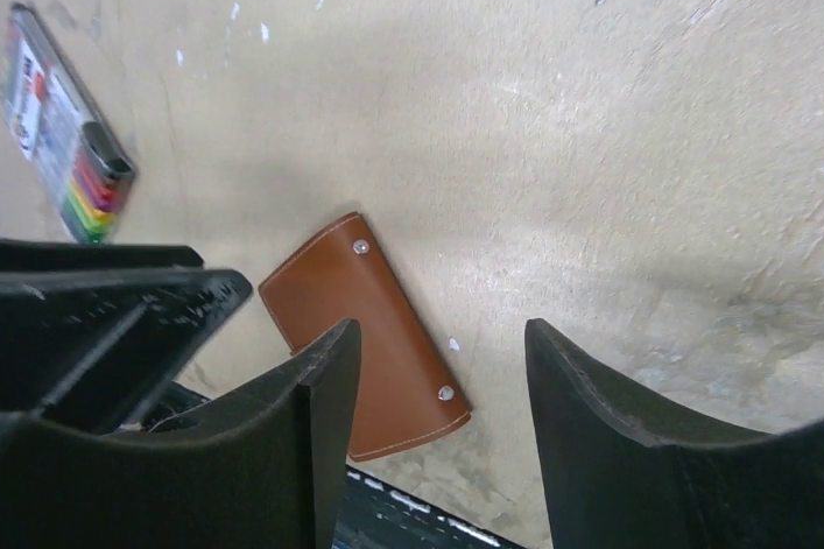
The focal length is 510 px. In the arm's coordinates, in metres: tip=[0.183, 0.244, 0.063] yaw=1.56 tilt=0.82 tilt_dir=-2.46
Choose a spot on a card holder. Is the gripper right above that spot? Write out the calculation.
Card holder: pixel (333, 283)
Spot straight below the gripper: (523, 282)
Offset right in the image ≈ -0.084 m
Offset up in the image ≈ -0.010 m
Image right, in the arm's axes = (cos(yaw), sin(yaw)) = (cos(1.56), sin(1.56)) = (0.011, 1.000)
Image up, in the arm's axes = (-sin(yaw), cos(yaw)) = (-1.000, 0.011)
Move = offset right * image right + offset up * image up = -0.084 * (0.011, 1.000) + (-0.010) * (-1.000, 0.011) = (0.009, -0.084) m
Target = tip + move = (0.183, 0.244) + (0.009, -0.084) = (0.192, 0.160) m
Distance to move = sqrt(0.009^2 + (-0.084)^2) = 0.084 m
Lined up (within 0.02 m)? 0.084 >= 0.02, so no
